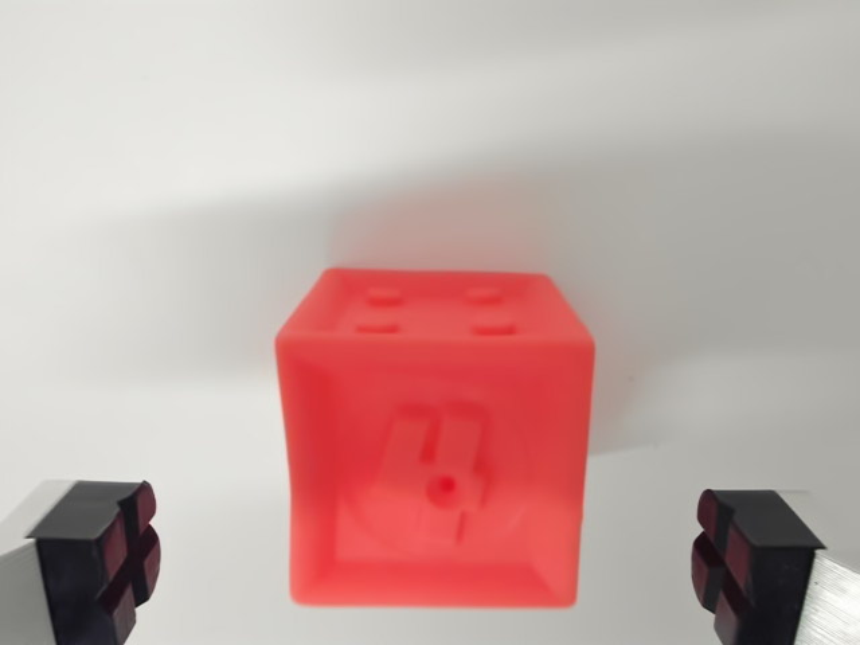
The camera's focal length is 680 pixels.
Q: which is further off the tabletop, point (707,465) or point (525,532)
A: point (525,532)
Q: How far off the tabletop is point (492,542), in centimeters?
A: 5.0
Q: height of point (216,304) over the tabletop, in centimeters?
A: 0.0
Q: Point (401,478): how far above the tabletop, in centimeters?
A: 5.0
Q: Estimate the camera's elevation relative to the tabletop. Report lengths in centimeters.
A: 15.9
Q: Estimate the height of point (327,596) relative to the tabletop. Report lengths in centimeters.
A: 5.4
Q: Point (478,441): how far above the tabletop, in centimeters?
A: 4.9
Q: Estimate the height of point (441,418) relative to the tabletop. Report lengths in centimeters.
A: 4.9
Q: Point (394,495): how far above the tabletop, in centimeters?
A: 5.0
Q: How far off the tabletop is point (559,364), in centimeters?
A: 5.0
